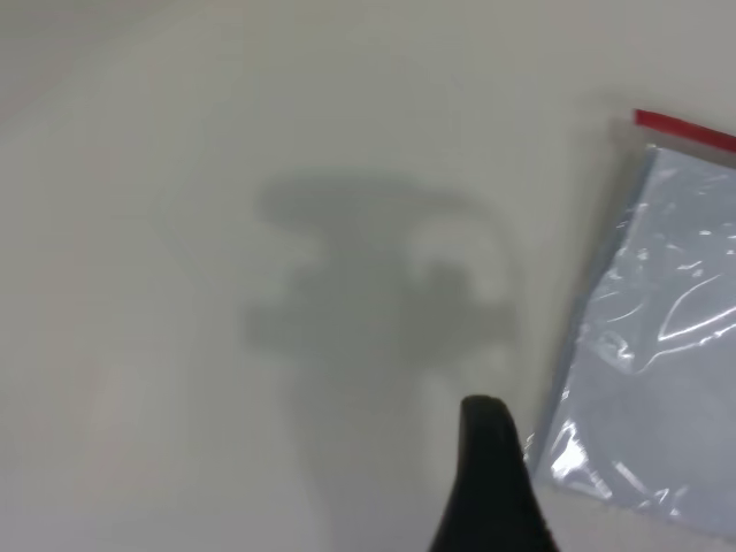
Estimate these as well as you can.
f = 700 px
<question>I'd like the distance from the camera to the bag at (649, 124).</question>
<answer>16.8 inches.</answer>
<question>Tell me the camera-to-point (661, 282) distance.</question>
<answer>16.9 inches.</answer>
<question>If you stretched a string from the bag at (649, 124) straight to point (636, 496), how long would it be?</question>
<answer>9.0 inches.</answer>
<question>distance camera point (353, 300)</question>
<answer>17.3 inches.</answer>
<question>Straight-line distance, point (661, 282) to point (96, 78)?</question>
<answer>14.4 inches.</answer>
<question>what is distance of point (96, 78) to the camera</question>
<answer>17.2 inches.</answer>
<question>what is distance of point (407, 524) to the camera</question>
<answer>17.6 inches.</answer>
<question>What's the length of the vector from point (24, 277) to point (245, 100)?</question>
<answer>7.0 inches.</answer>
